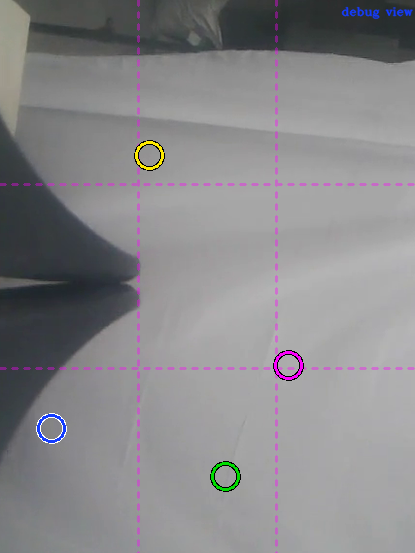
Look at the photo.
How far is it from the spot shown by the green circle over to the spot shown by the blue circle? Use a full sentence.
As the crow flies, the spot shown by the green circle to the spot shown by the blue circle is 0.423 m.
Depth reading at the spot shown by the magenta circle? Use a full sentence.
The depth at the spot shown by the magenta circle is 1.012 m.
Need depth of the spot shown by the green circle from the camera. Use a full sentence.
Relative to the camera, the spot shown by the green circle sits at a depth of 1.054 m.
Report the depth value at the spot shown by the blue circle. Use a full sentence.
The range from the camera to the spot shown by the blue circle is 1.133 m.
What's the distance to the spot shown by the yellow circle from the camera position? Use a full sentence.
The spot shown by the yellow circle lies at roughly 1.077 m from the camera.
